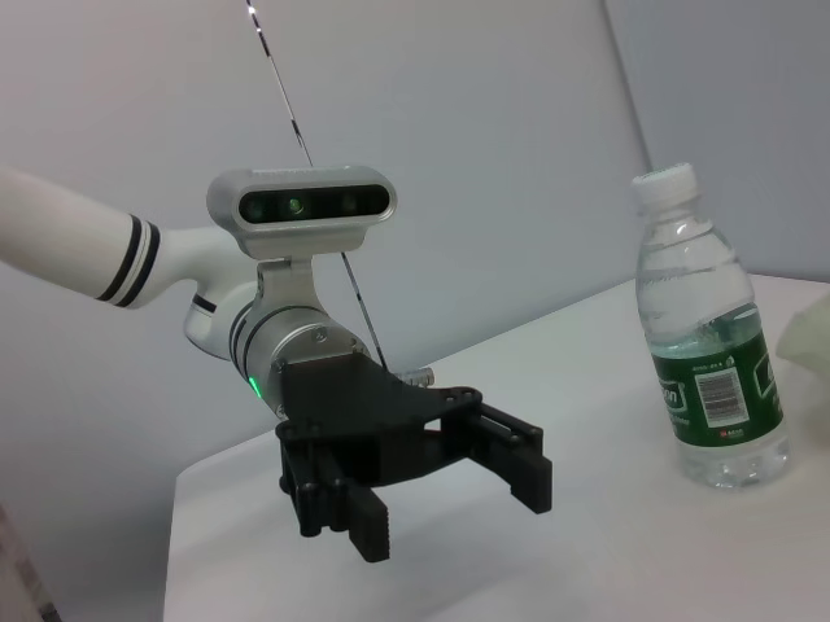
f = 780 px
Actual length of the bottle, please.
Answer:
about 6.9 inches
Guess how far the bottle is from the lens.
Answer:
about 16.2 inches
